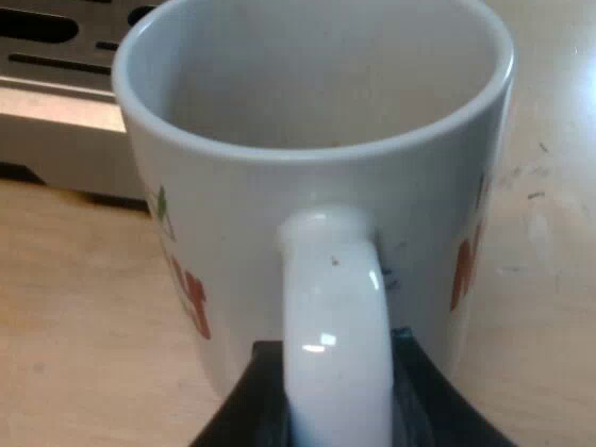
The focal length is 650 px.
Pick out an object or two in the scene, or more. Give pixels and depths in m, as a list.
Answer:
- slotted metal drip tray (38, 34): 0.310 m
- mug (315, 130): 0.189 m
- handle (331, 332): 0.095 m

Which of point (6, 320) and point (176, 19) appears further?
point (6, 320)

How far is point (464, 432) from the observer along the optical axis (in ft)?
0.248

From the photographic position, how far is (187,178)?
0.399ft

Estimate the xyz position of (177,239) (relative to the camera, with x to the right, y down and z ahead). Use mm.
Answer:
(-26, 4, 139)

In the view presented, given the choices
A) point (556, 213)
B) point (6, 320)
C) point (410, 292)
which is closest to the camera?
point (410, 292)

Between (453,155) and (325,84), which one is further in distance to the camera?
(325,84)

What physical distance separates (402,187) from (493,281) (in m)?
0.202

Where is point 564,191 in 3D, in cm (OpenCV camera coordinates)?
(14.3, -1.7, 34.6)

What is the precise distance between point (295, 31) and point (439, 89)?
4.0cm

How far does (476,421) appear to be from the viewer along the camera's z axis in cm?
7.7

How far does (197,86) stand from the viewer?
166 mm

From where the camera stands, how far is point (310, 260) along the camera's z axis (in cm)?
10.6

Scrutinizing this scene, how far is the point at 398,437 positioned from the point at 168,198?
6.8 centimetres

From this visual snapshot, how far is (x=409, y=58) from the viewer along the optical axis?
169mm

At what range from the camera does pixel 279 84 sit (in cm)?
17.9

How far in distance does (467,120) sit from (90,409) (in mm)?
197

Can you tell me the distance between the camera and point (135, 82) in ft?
0.465
